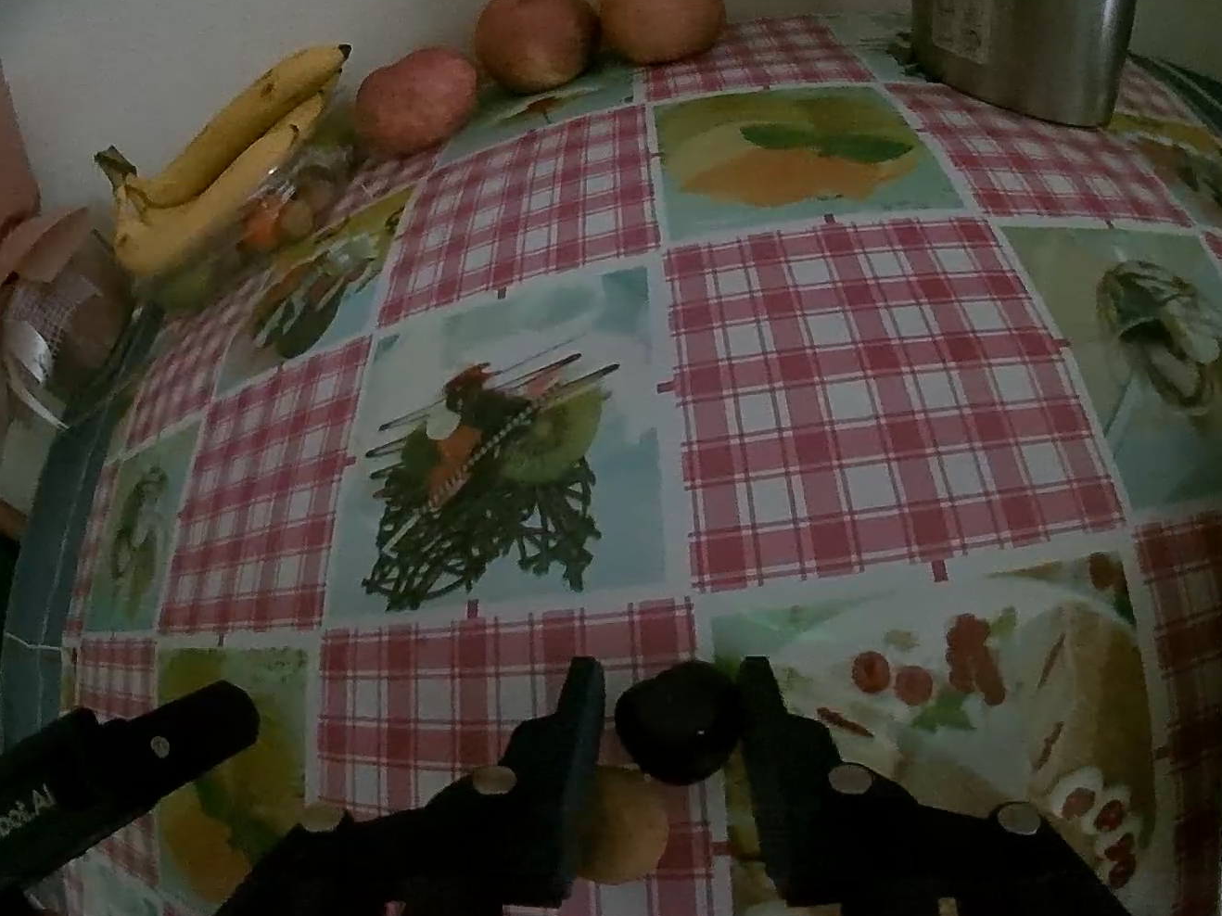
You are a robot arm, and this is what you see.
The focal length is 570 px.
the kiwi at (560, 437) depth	16.9 cm
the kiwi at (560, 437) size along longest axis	3.8 cm
